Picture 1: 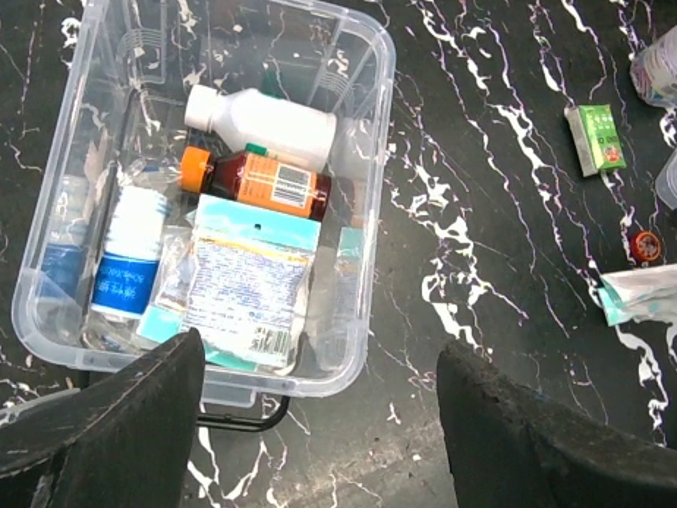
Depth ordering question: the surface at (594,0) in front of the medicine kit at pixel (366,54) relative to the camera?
no
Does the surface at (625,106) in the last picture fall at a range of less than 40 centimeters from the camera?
no
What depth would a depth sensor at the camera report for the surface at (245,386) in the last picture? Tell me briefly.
Close to 26.8 centimeters.
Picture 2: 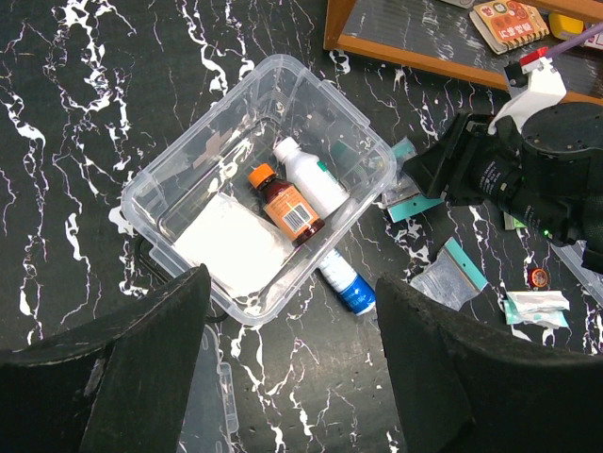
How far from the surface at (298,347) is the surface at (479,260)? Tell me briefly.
27.0 centimeters or so.
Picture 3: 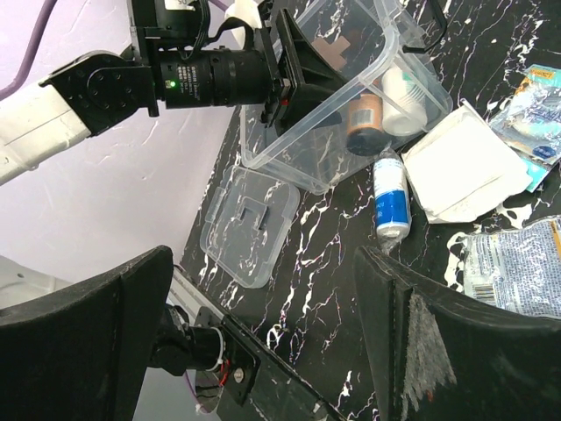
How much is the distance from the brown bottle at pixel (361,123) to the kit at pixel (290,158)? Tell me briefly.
Looks like 9.1 centimeters.
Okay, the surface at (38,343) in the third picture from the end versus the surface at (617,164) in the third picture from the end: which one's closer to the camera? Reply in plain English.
The surface at (38,343) in the third picture from the end, by the look of it.
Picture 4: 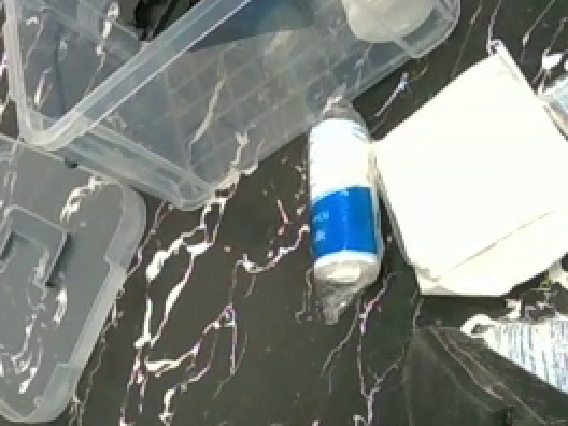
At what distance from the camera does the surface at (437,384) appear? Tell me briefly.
Around 12.8 centimeters.
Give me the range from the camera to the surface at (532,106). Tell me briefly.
It's about 39.0 centimeters away.
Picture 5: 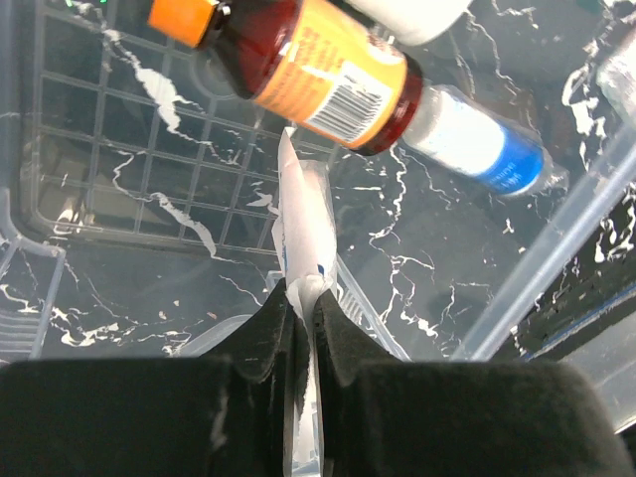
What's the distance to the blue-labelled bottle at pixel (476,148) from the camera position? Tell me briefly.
I'd say 19.4 centimeters.
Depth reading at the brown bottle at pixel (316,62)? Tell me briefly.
Roughly 13.2 centimeters from the viewpoint.
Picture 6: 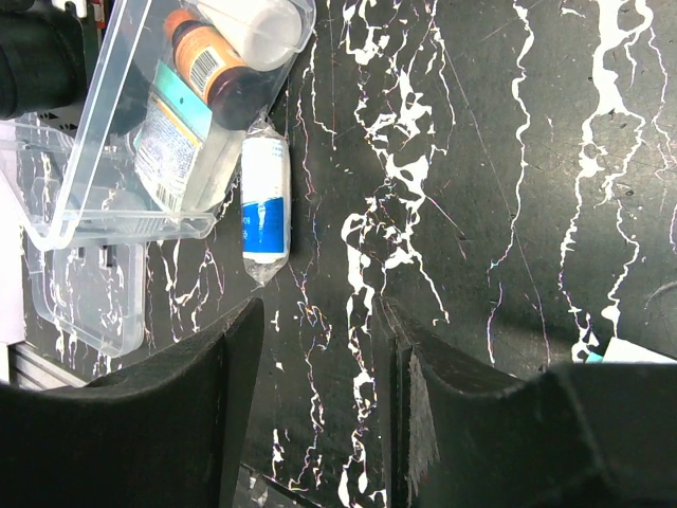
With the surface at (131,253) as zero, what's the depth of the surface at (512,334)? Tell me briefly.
Just about -19.8 centimeters.
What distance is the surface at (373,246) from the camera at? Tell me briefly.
Approximately 26.2 centimeters.
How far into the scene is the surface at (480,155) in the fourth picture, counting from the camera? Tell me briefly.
Roughly 40.0 centimeters.
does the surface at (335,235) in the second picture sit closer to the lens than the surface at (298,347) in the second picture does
yes
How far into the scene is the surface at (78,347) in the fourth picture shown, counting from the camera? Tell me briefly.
Depth: 52.5 centimeters.
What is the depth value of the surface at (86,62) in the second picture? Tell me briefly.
I'd estimate 43.2 centimeters.
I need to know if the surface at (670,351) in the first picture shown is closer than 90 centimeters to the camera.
yes
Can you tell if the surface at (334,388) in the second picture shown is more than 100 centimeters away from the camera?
no
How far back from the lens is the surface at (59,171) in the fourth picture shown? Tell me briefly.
61.7 centimeters, roughly.
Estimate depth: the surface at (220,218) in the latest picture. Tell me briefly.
Close to 34.2 centimeters.
